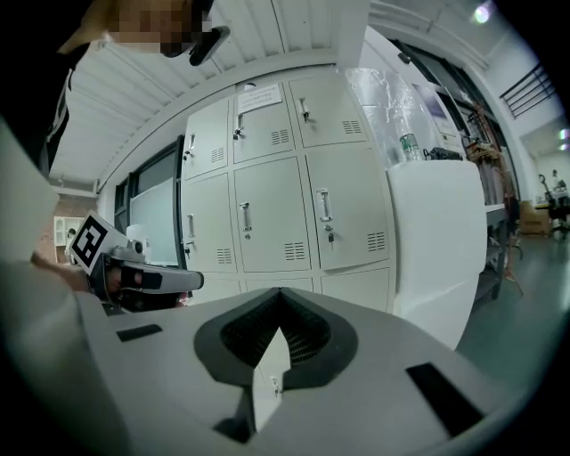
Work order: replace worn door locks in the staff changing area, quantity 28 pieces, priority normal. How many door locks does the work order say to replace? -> 28 pieces
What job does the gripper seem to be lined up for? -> Possibly opening a locker door
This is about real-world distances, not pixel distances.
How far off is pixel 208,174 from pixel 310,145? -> 45.2 centimeters
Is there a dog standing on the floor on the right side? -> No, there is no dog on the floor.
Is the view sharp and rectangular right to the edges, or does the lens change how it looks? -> Fisheye distortion with dark corners
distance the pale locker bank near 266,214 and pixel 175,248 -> 157.0 centimeters
